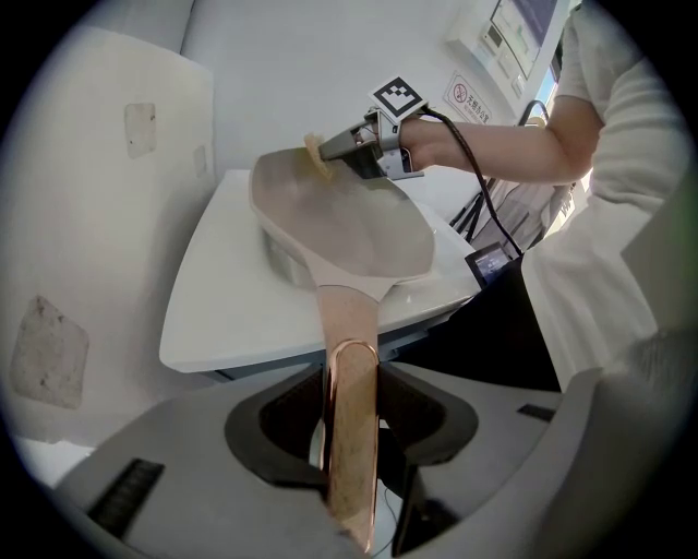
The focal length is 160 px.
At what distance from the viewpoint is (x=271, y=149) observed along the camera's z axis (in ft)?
1.040

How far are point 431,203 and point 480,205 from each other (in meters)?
0.268

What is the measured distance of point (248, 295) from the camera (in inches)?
5.48

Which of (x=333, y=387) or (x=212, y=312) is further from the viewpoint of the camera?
(x=212, y=312)

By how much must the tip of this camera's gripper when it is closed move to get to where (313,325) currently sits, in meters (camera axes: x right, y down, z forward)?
(-0.041, -0.012, 0.033)

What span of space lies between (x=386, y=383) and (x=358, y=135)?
0.307 metres

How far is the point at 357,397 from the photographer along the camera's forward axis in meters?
0.082

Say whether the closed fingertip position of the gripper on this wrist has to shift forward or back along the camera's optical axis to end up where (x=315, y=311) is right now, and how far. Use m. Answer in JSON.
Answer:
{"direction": "forward", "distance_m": 0.043}

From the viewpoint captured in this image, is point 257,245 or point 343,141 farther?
point 343,141

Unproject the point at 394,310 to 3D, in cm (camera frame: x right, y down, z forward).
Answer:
(5.3, 3.7, 19.2)

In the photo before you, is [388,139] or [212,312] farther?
[388,139]

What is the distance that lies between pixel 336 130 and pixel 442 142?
291 mm

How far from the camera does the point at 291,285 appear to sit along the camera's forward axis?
16.3 cm

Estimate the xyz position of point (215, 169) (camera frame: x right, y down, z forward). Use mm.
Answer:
(-331, -271, 289)

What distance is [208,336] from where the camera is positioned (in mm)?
104

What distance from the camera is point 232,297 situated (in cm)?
13.3

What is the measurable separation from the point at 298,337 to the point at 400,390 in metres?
0.093

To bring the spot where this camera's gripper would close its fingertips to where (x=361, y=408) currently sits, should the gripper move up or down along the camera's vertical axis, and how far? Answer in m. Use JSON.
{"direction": "down", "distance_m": 0.020}

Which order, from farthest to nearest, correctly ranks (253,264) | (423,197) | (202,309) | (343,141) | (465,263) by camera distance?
(423,197)
(465,263)
(343,141)
(253,264)
(202,309)

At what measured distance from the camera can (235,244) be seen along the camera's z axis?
0.170m

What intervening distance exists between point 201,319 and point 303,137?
1.453ft

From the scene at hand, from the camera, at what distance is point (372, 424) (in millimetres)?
75

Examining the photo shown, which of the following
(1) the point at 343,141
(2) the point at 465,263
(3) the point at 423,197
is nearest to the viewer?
(1) the point at 343,141

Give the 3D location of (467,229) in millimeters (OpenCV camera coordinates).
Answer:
(589, -253, 708)

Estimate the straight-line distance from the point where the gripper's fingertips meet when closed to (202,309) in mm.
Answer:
141

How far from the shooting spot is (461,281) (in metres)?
0.311

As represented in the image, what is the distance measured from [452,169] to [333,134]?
46.0 cm
